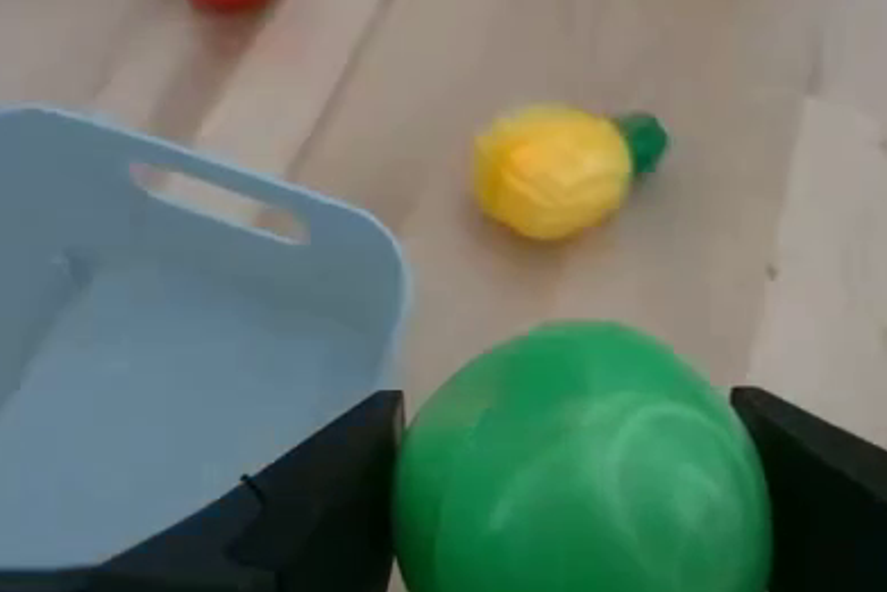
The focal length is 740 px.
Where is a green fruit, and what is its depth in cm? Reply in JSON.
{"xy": [577, 484], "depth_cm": 7.8}
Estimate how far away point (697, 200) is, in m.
0.30
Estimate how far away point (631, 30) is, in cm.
33.4
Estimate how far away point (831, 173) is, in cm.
30.7
